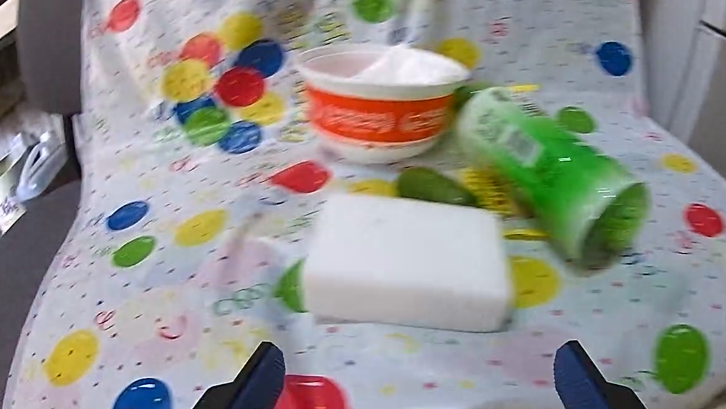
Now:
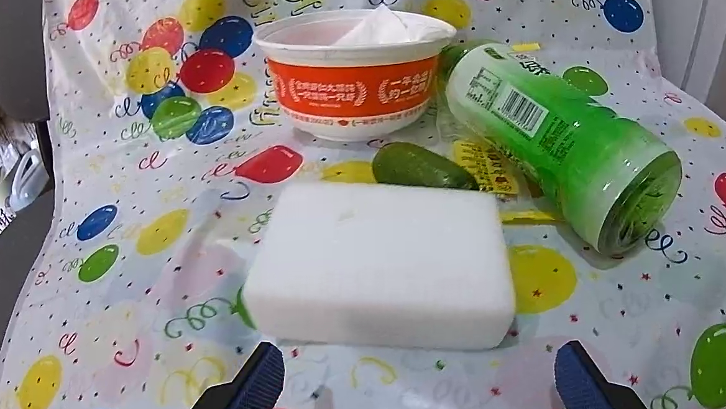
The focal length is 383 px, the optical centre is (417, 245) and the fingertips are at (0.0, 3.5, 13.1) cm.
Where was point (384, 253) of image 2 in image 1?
[412, 252]
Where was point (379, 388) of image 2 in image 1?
[403, 358]
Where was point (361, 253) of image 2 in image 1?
[394, 250]
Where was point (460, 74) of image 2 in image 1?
[470, 112]
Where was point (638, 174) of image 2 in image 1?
[611, 200]
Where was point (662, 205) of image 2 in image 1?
[633, 227]
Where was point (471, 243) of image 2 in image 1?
[477, 250]
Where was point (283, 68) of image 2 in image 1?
[320, 95]
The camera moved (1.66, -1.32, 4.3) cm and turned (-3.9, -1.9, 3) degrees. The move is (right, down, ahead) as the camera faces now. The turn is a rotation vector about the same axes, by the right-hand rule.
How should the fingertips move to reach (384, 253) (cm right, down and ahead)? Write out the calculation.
Match in image 1: (412, 252)
Lens distortion: small
With the camera's turn undone = (412, 252) rotated by (3.9, 1.9, -3) degrees = (424, 226)
Disparity in x = 424 - 384 = 40 px
Pixels from centre = 424 - 417 = 7 px
Depth = (focal length × move right - pixels from centre × move ahead) / disparity = (383 × 1.66 - 7 × 4.3) / 40 = (635.78 - 30.1) / 40 = 605.68 / 40 = 15.1 cm
Right of the camera = (x - centre x) × depth / focal length = (384 - 417) × 15.1 / 383 = -1.3 cm
Down from the camera = (y - centre y) × depth / focal length = (253 - 245) × 15.1 / 383 = 0.3 cm
From the fingertips = (right, down, depth) - fingertips = (-1.3, 0.3, 15.1) - (0.0, 3.5, 13.1) = (-1.3, -3.2, 2.0) cm
Between the fingers? no
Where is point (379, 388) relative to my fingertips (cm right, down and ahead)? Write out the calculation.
Match in image 1: (403, 358)
Lens distortion: small
With the camera's turn undone = (403, 358) rotated by (3.9, 1.9, -3) degrees = (421, 330)
Disparity in y = 330 - 388 = -58 px
Pixels from centre = 330 - 245 = 85 px
Depth = (focal length × move down - pixels from centre × move ahead) / disparity = (383 × (-1.32) - 85 × 4.3) / (-58) = (-505.56 - 365.5) / (-58) = -871.06 / (-58) = 15.0 cm
Right of the camera ≈ -1.6 cm
Down from the camera ≈ 5.9 cm
From the fingertips = (right, down, depth) - fingertips = (-1.6, 5.9, 15.0) - (0.0, 3.5, 13.1) = (-1.6, 2.4, 1.9) cm
Between the fingers? no
